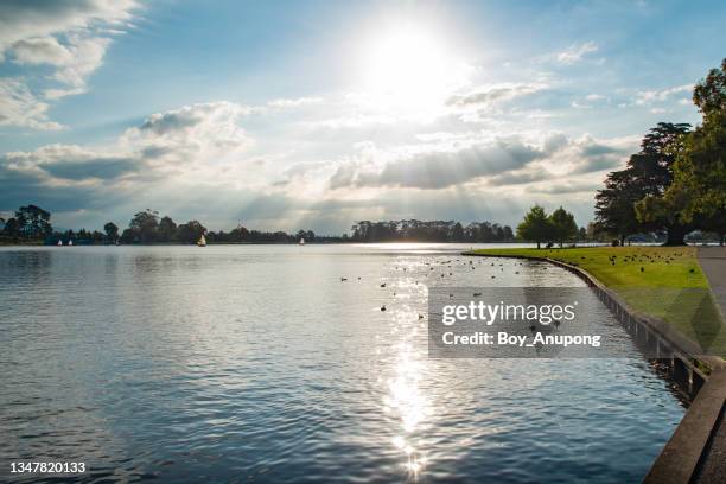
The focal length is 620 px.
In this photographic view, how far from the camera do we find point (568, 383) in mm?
18781

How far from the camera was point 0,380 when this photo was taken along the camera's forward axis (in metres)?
20.6

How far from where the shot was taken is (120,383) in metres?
19.9

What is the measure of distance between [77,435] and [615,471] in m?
12.0

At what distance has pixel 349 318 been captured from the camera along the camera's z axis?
35.8 metres

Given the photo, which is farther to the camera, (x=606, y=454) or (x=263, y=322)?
(x=263, y=322)

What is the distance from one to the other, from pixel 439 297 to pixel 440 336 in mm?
19738

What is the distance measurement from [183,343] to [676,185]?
5758 centimetres

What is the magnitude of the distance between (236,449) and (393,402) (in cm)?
515

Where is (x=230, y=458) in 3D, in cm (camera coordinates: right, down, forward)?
(-277, 454, 1291)

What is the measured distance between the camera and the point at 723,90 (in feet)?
192

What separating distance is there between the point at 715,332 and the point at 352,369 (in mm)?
13151

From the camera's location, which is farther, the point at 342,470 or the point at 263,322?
the point at 263,322

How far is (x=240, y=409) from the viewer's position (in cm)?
1661

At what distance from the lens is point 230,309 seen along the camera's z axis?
41.3 meters

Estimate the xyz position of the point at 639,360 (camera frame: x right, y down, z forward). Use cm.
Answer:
(990, 422, 2203)

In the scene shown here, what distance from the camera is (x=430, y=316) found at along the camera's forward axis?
36500mm

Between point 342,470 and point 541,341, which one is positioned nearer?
point 342,470

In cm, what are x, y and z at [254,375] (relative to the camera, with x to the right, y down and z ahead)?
(-365, 449, 2073)

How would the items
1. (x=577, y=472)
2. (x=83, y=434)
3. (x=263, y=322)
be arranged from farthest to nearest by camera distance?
(x=263, y=322) > (x=83, y=434) > (x=577, y=472)

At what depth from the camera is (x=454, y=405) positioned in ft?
54.7

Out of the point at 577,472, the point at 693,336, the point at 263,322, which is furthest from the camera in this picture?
the point at 263,322

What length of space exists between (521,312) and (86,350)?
24.1 meters
